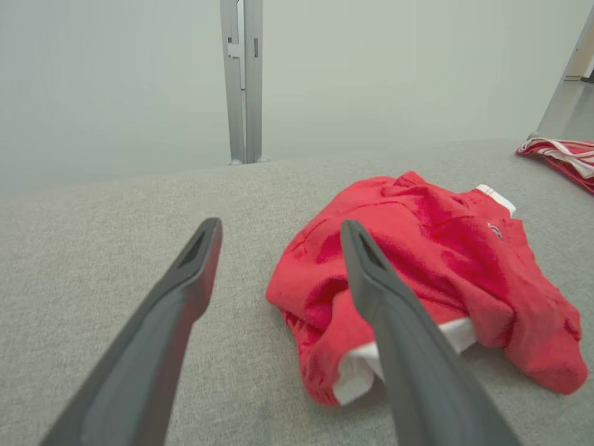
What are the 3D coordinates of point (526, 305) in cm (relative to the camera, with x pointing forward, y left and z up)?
(17.3, -12.4, -4.4)

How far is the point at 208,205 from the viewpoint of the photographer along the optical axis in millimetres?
318

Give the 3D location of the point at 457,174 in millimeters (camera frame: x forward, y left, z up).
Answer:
(417, -212, 65)

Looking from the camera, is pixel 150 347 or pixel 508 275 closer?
pixel 150 347

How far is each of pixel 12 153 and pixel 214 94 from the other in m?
0.422

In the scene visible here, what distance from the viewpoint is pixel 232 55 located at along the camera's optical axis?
586mm

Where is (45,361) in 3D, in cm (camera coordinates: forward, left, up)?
(17.2, 15.6, -8.7)

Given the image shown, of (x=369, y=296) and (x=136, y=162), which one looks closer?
(x=369, y=296)

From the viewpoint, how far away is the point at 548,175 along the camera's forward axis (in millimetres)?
442

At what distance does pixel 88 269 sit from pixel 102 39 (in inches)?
18.87

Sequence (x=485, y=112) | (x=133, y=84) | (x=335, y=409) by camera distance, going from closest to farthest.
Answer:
(x=335, y=409) → (x=133, y=84) → (x=485, y=112)

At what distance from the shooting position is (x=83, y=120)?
1.799 ft

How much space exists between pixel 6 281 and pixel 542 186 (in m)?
0.588

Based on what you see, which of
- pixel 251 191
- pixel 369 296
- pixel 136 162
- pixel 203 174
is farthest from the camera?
pixel 136 162

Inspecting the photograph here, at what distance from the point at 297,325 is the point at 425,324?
0.124 meters

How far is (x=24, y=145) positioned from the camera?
0.533 m

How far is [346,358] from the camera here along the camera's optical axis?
0.480 feet

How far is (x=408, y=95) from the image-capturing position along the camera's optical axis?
789 mm

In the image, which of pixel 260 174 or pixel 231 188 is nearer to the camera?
pixel 231 188

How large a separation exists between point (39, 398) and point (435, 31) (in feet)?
2.998

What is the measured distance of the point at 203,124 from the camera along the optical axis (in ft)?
2.105

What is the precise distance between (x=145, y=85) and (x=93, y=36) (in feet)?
0.374

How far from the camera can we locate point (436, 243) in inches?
8.09
